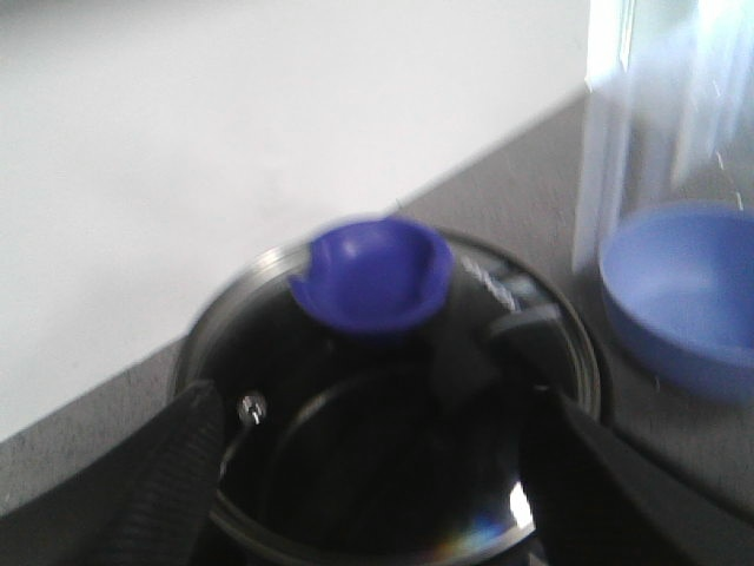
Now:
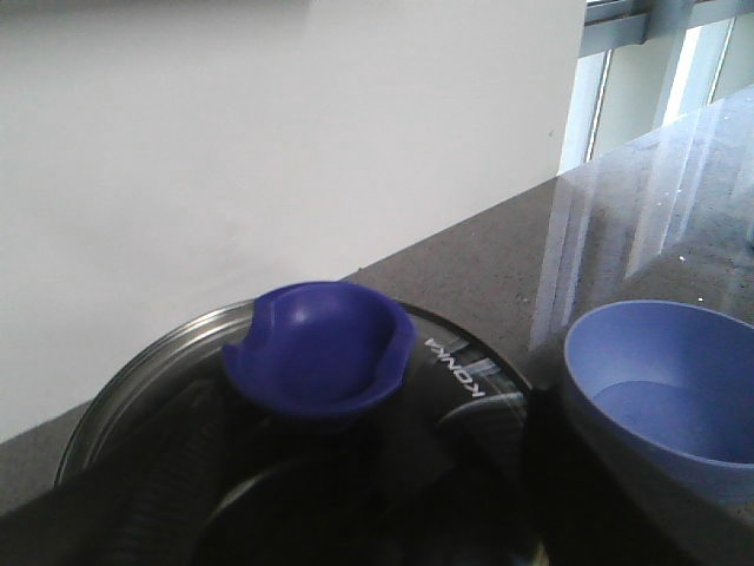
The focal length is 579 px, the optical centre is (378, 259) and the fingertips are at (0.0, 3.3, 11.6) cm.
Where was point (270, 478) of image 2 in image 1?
[341, 394]
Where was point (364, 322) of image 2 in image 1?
[406, 251]
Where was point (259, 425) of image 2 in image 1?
[325, 348]
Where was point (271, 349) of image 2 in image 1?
[330, 281]
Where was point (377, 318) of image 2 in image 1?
[417, 247]
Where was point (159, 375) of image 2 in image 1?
[240, 311]
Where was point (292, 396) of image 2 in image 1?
[353, 317]
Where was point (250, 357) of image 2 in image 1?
[313, 289]
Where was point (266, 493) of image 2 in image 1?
[339, 405]
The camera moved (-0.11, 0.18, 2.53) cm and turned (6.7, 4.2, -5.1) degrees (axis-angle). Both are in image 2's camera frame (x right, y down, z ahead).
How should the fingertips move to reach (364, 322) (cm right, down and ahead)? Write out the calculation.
In image 1: (406, 251)
Lens distortion: small
With the camera's turn undone = (406, 251) rotated by (-6.7, -4.2, 5.1) degrees = (361, 319)
Parallax in x = 361 - 364 = -3 px, too small to triangulate
Estimated depth ≈ 19.5 cm
Right of the camera = (x - centre x) * depth / focal length = (364 - 378) * 19.5 / 579 = -0.5 cm
Down from the camera = (y - centre y) * depth / focal length = (322 - 259) * 19.5 / 579 = 2.1 cm
From the fingertips = (right, down, depth) - fingertips = (-0.5, 2.1, 19.5) - (0.0, 3.3, 11.6) = (-0.5, -1.2, 7.9) cm
Between the fingers? no
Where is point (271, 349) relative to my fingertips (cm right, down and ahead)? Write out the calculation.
In image 1: (330, 281)
Lens distortion: small
With the camera's turn undone = (330, 281) rotated by (-6.7, -4.2, 5.1) degrees = (281, 343)
Parallax in x = 281 - 271 = 10 px
Pixels from centre = 281 - 378 = -97 px
Depth = (focal length * move right - pixels from centre * move ahead) / parallax = (579 * (-0.11) - (-97) * 2.53) / 10 = (-63.69 - (-245.41)) / 10 = 181.72 / 10 = 18.2 cm
Right of the camera = (x - centre x) * depth / focal length = (271 - 378) * 18.2 / 579 = -3.4 cm
Down from the camera = (y - centre y) * depth / focal length = (349 - 259) * 18.2 / 579 = 2.8 cm
From the fingertips = (right, down, depth) - fingertips = (-3.4, 2.8, 18.2) - (0.0, 3.3, 11.6) = (-3.4, -0.5, 6.6) cm
Between the fingers? no
